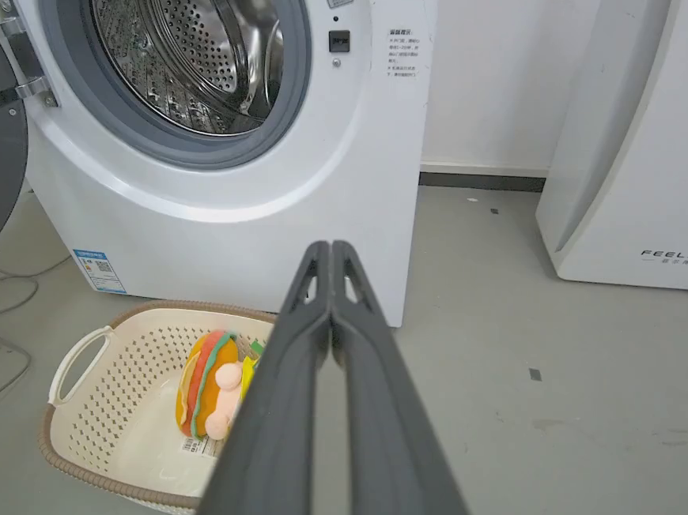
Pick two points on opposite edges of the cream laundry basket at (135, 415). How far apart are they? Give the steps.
Physical size ≈ 24.8 cm
Edges: (105, 489), (184, 301)
Apparent size = √((184 - 105)² + (489 - 301)²) = 204 px
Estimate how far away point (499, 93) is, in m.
0.886
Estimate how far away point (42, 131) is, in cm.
55.6
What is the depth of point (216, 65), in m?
0.845
